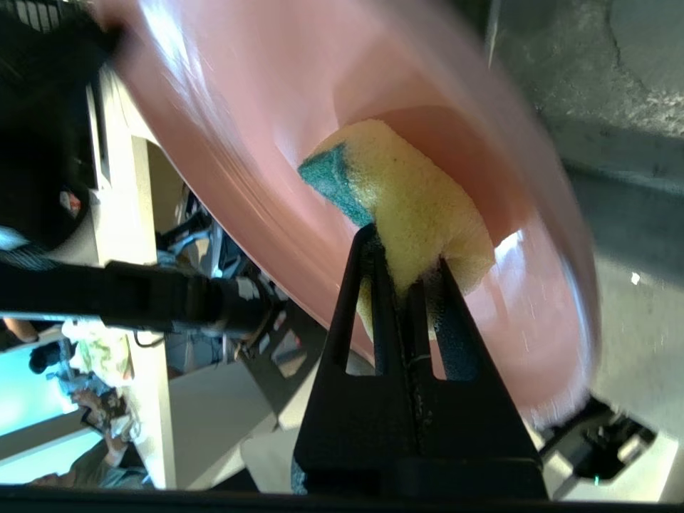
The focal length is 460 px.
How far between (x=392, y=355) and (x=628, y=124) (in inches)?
18.94

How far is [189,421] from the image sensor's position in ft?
6.602

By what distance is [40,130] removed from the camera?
0.198 metres

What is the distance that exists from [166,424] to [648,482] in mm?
1354

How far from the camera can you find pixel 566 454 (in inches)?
45.36

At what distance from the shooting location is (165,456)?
1.573 metres

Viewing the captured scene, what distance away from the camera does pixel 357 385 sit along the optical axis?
0.309 ft

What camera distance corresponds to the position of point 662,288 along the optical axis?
27.9 cm

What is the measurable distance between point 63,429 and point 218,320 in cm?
383.5

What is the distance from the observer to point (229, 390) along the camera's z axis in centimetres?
226.6

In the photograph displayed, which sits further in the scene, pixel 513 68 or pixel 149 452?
pixel 149 452

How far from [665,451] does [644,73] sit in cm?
77.6

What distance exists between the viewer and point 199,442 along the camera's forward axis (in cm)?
190.9

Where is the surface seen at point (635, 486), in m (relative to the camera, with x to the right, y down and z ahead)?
(0.602, 0.471, 0.918)

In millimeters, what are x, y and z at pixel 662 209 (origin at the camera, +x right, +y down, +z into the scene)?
(279, -41, 392)

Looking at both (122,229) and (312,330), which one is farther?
(122,229)

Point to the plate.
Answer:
[234, 121]

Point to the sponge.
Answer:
(412, 192)

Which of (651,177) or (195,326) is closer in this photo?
(651,177)
